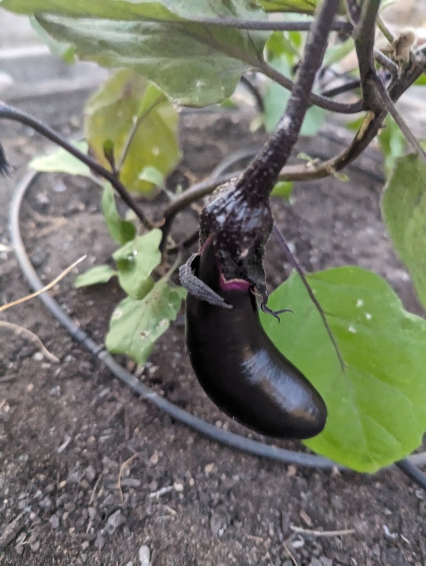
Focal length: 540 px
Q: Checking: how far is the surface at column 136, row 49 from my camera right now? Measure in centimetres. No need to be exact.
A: 30 cm.
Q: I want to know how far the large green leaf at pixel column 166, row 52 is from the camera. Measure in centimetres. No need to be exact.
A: 30 cm.
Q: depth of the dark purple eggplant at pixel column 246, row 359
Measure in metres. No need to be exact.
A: 0.28 m.
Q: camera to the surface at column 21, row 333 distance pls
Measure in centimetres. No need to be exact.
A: 44 cm.
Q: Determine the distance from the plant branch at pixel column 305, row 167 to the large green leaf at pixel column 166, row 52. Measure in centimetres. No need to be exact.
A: 13 cm.
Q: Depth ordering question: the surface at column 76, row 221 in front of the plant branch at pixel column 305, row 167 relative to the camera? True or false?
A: False.
